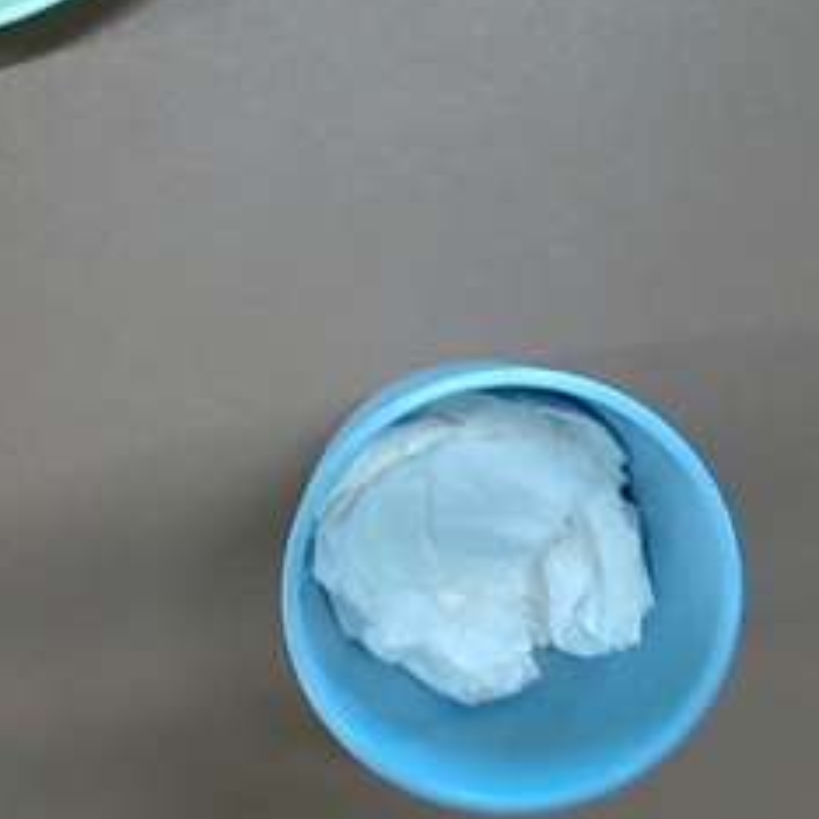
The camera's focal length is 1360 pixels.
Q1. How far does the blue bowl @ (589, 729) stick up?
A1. 3.9 inches

